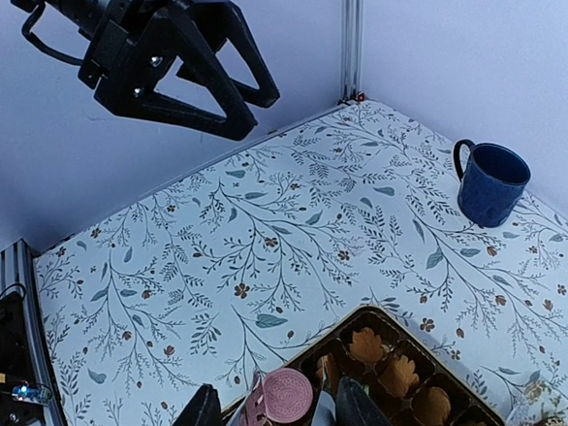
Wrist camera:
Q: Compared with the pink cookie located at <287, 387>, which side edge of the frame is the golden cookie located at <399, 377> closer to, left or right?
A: right
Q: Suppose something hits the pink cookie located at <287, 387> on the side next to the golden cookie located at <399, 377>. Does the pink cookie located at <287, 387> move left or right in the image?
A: left
